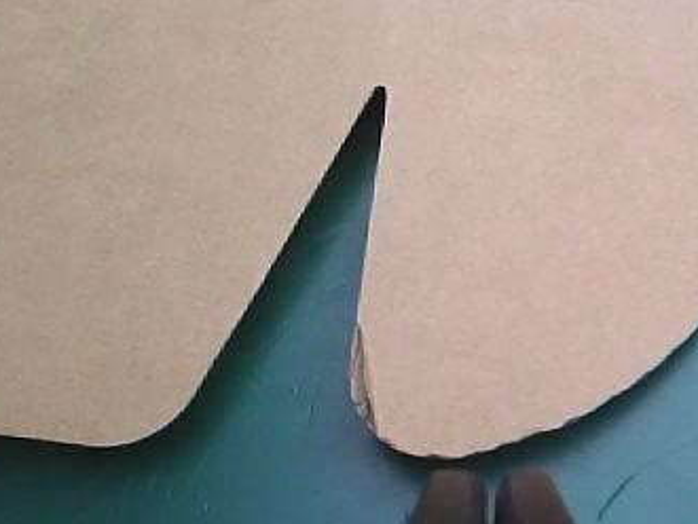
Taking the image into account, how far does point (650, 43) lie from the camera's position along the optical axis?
0.858 ft

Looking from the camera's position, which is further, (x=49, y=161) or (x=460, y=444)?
(x=49, y=161)

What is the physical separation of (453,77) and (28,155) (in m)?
0.108

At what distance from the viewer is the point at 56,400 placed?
0.246 m

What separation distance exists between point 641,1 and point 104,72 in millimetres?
141

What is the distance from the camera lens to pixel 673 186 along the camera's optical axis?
24.4 centimetres

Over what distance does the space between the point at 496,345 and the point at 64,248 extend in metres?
0.108

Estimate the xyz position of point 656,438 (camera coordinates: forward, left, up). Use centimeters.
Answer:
(22.1, -6.7, -3.9)

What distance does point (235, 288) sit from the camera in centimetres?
25.1

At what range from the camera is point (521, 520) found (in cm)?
10.2

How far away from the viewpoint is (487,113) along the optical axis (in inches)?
10.23

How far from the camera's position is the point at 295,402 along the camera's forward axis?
238mm

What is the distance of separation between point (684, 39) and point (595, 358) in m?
0.091

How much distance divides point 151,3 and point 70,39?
23mm

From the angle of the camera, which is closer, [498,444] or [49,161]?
[498,444]

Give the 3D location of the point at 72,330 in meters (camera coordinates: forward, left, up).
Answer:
(0.253, 0.063, -0.016)

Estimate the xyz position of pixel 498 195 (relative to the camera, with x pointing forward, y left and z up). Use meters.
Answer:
(0.250, -0.036, 0.016)

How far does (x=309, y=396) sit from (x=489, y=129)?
0.079 metres

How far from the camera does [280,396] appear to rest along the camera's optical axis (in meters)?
0.240

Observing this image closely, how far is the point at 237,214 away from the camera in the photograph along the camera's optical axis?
0.847 feet
